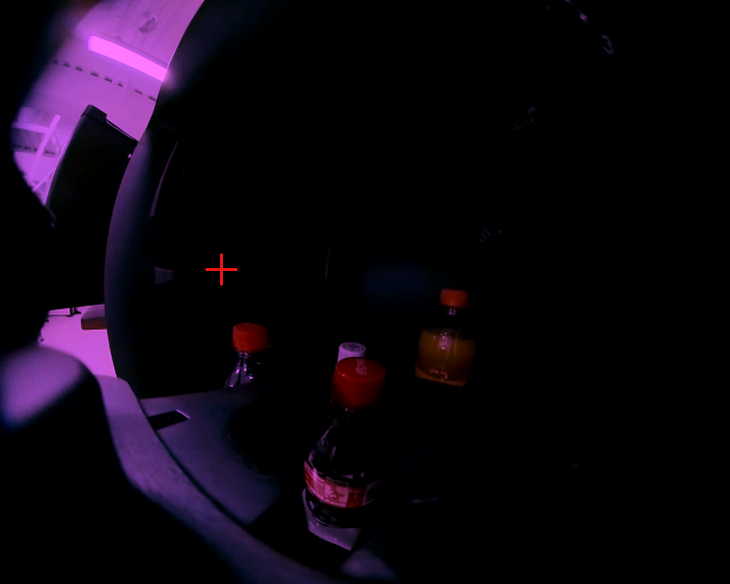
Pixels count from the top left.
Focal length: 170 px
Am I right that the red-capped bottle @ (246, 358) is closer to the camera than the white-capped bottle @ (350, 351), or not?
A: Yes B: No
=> A
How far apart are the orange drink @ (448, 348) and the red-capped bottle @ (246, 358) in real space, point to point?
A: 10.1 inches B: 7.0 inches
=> B
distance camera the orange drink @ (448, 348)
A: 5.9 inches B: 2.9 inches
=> A
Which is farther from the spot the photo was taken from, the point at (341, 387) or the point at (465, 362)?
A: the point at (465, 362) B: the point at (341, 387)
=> A
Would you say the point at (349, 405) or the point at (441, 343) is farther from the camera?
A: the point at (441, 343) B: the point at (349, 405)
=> A
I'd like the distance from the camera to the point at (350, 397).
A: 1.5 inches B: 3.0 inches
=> B
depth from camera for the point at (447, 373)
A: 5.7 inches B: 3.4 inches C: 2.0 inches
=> A
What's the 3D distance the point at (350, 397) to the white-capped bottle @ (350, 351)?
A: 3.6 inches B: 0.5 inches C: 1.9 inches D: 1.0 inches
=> A
